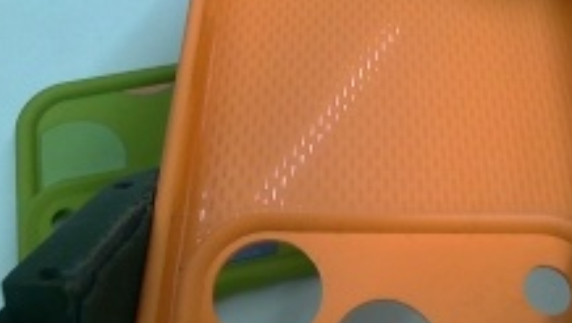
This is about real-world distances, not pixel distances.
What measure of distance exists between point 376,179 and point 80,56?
155mm

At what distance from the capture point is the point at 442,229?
0.262 feet

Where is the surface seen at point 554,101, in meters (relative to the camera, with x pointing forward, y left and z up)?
(0.088, -0.043, 0.010)

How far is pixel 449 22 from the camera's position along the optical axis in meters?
0.096

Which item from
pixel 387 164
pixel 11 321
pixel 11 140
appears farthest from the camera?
pixel 11 140

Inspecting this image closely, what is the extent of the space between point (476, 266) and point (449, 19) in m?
0.044

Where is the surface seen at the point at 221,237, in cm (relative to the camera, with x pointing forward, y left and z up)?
(8.3, 0.9, -1.1)

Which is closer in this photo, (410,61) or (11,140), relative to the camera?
(410,61)

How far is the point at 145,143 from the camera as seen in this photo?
181 millimetres

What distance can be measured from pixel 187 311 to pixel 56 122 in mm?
124

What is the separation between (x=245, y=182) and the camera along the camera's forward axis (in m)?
0.086

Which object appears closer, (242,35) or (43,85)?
(242,35)

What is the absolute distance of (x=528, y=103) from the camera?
88 mm

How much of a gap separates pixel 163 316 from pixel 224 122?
0.100 ft

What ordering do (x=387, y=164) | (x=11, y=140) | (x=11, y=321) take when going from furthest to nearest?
(x=11, y=140) → (x=387, y=164) → (x=11, y=321)

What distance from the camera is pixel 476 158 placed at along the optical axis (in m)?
0.085

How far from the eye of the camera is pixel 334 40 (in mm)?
96

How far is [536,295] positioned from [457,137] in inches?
4.18

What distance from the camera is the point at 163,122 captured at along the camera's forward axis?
18.4 centimetres

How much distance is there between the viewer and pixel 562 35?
0.306 feet

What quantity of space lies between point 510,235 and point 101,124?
140 mm

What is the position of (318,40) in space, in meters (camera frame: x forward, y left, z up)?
(0.096, -0.006, 0.020)
